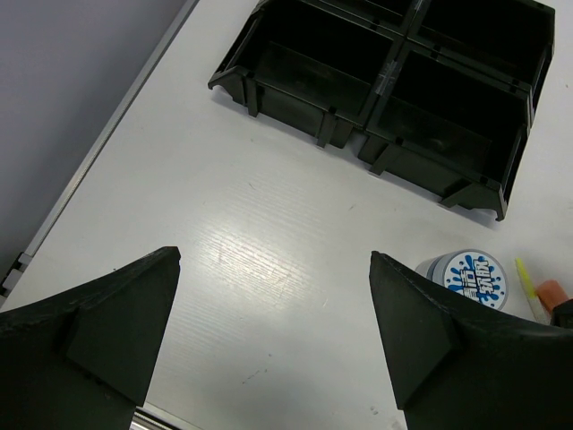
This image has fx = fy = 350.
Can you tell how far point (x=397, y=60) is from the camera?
35.8 centimeters
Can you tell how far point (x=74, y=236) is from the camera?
37.8 centimeters
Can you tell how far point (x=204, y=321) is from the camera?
36.4 centimeters
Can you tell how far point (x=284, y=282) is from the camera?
37.7 centimeters
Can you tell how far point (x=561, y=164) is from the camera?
42.9 centimeters
